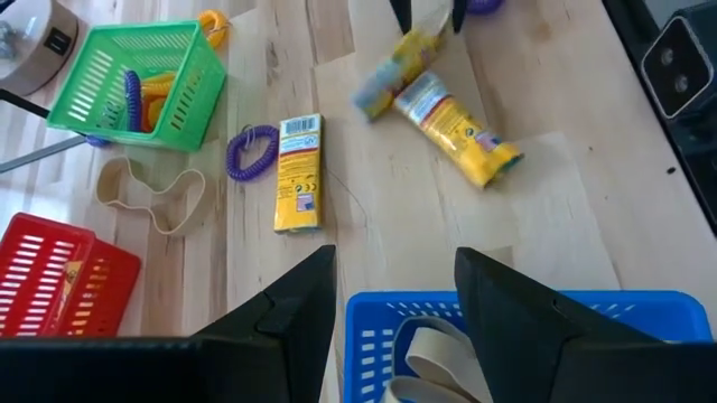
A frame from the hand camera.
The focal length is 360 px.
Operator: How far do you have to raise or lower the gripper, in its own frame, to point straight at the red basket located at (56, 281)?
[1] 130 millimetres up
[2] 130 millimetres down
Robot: 2
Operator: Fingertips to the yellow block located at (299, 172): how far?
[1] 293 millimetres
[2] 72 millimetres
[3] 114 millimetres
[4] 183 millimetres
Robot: 4
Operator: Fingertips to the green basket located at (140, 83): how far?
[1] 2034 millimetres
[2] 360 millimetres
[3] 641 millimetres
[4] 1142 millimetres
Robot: 2
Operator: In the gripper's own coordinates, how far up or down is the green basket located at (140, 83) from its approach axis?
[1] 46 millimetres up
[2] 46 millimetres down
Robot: 1
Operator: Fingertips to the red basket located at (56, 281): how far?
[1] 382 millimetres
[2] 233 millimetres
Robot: 1
